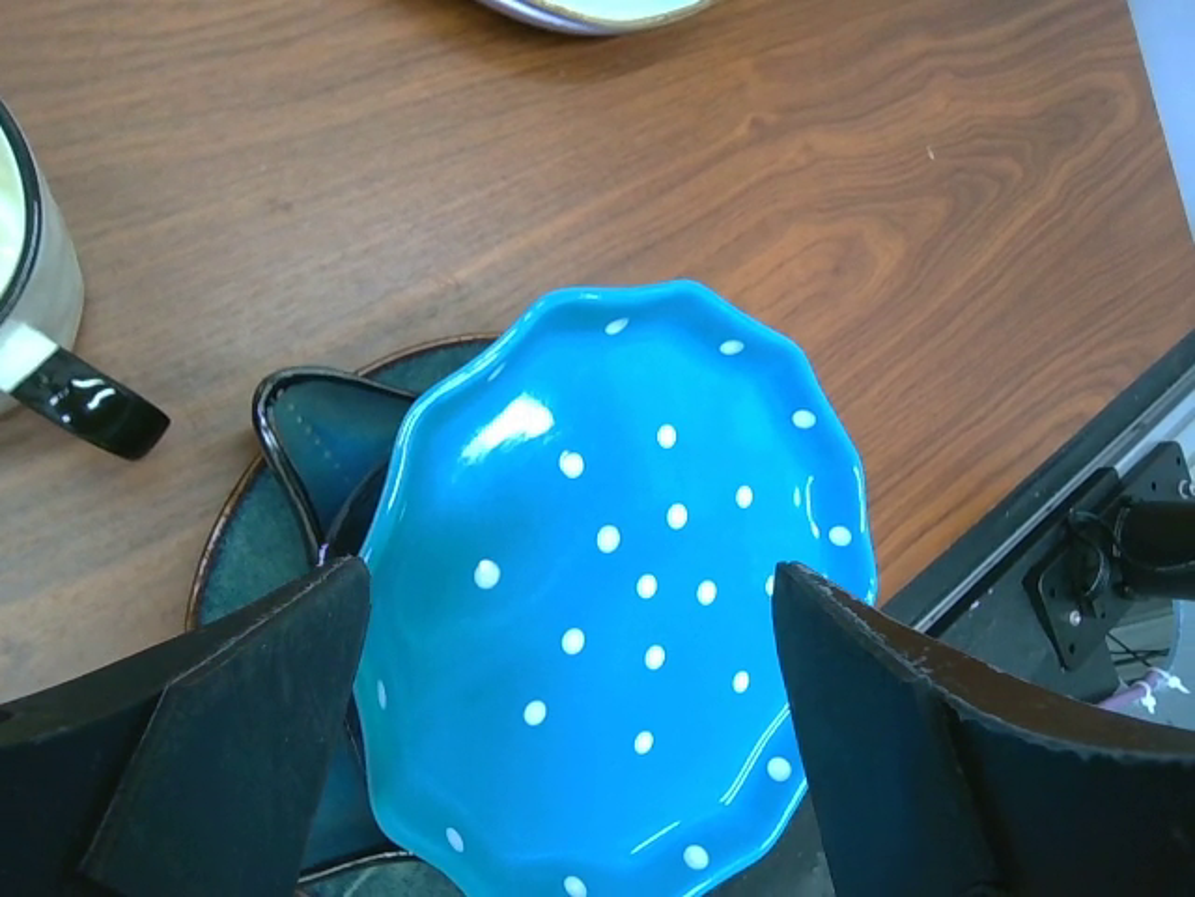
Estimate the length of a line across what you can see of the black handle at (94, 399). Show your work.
Real span ~ 1.5 cm
Edge pixels: (73, 435), (108, 377)
Span in the image = sqrt((108 - 73)**2 + (435 - 377)**2) = 68 px
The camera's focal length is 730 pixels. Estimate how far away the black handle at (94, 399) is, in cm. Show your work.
Depth = focal length * real span / span in the image = 730 * 1.5 / 68 = 16.1 cm
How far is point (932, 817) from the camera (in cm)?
7.7
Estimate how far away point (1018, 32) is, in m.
0.472
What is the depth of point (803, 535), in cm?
27.3
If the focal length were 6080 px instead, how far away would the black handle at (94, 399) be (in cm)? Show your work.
Depth = focal length * real span / span in the image = 6080 * 1.5 / 68 = 134.1 cm
